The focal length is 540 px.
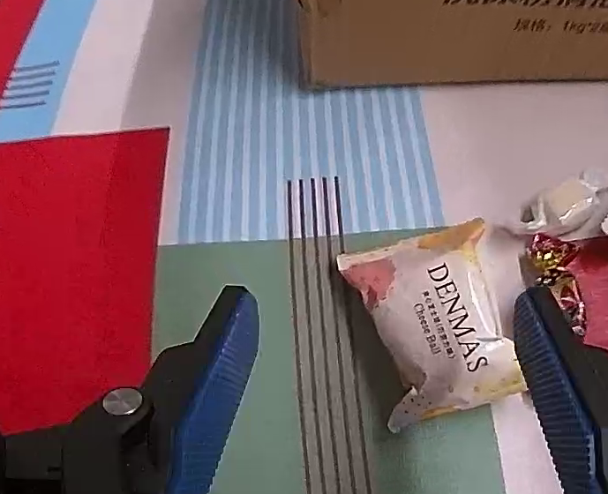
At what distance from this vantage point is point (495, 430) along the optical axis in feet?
0.53

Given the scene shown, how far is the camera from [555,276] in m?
0.16

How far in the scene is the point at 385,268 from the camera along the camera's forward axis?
0.562ft

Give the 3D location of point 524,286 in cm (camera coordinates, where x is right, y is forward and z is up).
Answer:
(7.7, 18.1, -1.6)

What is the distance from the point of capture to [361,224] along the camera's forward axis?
19.7 cm

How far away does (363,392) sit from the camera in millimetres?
171

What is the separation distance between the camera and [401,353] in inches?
6.13

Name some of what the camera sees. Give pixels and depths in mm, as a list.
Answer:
- white candy [574, 200]: 182 mm
- red-gold wrapped candy [556, 266]: 169 mm

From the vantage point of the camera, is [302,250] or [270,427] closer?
[270,427]

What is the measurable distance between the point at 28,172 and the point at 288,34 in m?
0.14

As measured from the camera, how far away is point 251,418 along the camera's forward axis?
6.72 inches

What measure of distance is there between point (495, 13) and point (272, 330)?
0.463 ft

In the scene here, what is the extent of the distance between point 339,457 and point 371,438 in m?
0.01

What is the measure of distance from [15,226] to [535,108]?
0.23m

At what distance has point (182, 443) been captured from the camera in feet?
0.26

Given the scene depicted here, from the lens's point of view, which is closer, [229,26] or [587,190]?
[587,190]

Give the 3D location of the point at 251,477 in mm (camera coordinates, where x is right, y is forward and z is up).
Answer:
(-19, 162, -74)

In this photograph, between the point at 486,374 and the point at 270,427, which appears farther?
the point at 270,427
